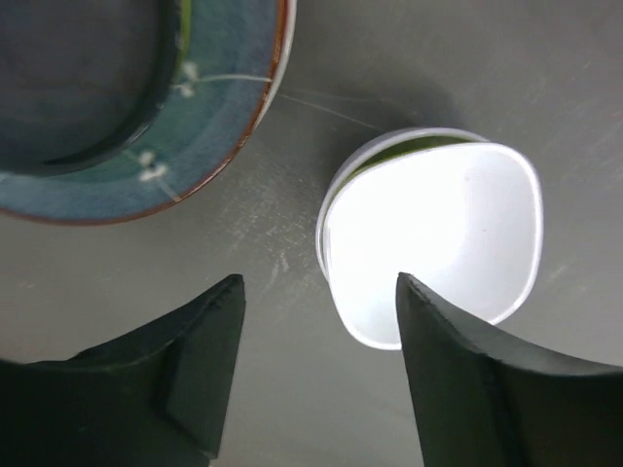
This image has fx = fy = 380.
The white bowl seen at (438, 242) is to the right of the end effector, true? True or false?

true

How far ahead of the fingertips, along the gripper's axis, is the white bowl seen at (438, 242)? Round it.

3 in

